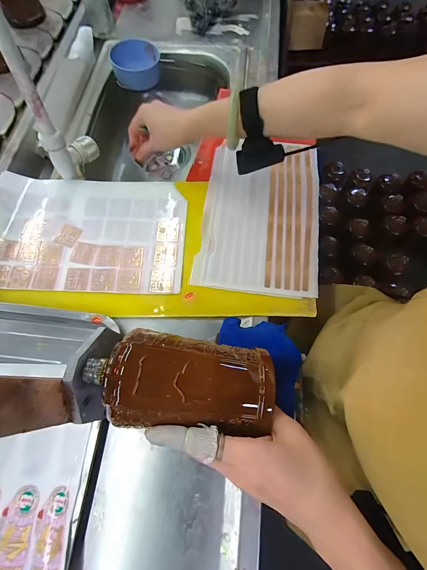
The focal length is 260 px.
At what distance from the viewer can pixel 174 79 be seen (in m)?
0.679

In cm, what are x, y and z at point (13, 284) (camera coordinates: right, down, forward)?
(-31.4, 0.0, 41.3)

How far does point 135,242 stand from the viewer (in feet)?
1.400

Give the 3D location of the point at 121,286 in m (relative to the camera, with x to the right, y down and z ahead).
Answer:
(-0.142, 0.002, 0.407)

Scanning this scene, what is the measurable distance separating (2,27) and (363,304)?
23.77 inches

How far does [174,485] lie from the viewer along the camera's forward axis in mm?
321

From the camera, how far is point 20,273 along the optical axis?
1.374 ft

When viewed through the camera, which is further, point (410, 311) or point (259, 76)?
point (259, 76)

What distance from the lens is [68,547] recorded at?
0.279 metres

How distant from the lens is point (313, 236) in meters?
0.427

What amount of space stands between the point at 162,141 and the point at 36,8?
1.931ft

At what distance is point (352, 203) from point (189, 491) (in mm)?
1091

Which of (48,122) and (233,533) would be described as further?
(48,122)

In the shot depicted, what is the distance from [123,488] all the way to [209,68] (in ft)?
2.785

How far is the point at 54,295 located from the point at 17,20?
69.5 cm

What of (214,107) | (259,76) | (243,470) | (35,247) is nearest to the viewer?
(243,470)

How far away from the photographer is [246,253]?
42.8 centimetres

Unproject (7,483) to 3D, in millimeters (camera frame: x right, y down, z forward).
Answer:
(-252, 242, 322)

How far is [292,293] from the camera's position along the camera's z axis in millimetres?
392

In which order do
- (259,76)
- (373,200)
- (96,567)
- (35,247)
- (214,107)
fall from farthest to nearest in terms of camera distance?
(373,200) → (259,76) → (35,247) → (214,107) → (96,567)

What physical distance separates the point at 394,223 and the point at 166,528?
114.5cm

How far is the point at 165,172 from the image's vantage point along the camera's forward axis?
52.9cm

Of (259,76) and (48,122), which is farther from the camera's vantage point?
(259,76)
